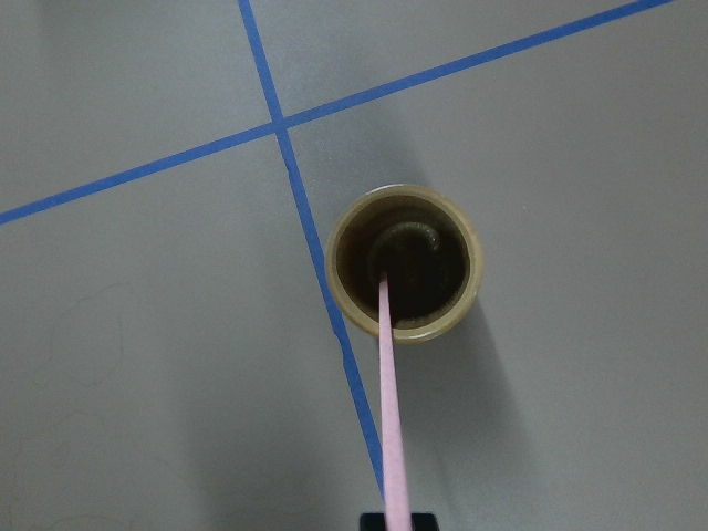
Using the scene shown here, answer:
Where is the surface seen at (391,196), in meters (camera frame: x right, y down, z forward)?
(0.021, -0.041, 0.307)

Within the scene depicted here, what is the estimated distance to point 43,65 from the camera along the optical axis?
46.2cm

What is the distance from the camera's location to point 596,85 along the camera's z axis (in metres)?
0.41

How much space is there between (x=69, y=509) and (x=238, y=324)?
18.7 cm

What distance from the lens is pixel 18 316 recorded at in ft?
1.37

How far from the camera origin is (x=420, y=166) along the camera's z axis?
1.340 feet

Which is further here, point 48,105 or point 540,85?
point 48,105

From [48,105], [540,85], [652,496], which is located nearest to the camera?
[652,496]

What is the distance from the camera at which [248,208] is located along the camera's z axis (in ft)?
1.36

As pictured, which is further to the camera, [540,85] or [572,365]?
[540,85]

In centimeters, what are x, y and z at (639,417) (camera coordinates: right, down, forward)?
(20.0, 10.8, 35.8)

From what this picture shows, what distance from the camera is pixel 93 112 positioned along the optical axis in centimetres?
44.7

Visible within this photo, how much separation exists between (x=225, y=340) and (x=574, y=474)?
0.27 meters

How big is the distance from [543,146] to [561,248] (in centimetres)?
8.2

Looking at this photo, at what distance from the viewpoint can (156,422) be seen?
0.39 metres

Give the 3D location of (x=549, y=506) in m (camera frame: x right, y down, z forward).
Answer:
(0.134, 0.168, 0.354)

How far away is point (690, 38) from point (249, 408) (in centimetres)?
45.3

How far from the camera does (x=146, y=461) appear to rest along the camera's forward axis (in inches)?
15.19

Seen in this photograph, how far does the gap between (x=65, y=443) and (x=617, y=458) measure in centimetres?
40.8

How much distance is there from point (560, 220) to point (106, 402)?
0.38 meters

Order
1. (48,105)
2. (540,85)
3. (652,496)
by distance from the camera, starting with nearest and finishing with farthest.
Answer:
(652,496) → (540,85) → (48,105)

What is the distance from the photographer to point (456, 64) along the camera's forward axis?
0.42 metres
